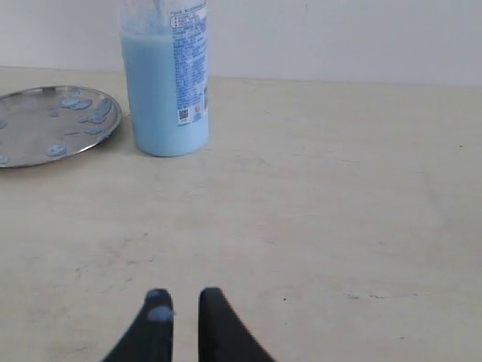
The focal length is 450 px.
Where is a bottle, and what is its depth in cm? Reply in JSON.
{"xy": [167, 90], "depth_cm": 44.4}
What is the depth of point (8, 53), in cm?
73.0
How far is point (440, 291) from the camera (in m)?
0.327
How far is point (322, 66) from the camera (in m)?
0.615
